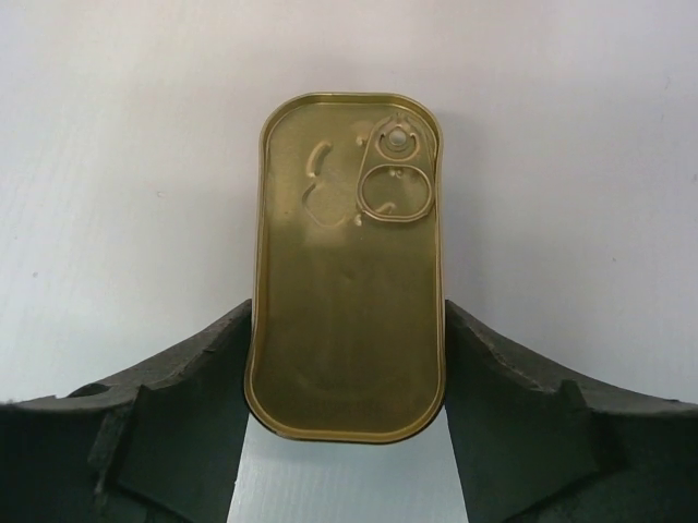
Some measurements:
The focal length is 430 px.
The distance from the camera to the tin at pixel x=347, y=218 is 125 millimetres.
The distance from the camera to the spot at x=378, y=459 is 157 millimetres.
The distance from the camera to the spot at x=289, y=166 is 128 millimetres.
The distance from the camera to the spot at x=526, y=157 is 178 millimetres.
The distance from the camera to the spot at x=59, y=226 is 180 millimetres.
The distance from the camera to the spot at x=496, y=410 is 88 millimetres.
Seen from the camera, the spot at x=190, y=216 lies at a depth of 179 millimetres.
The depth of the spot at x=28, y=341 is 171 millimetres.
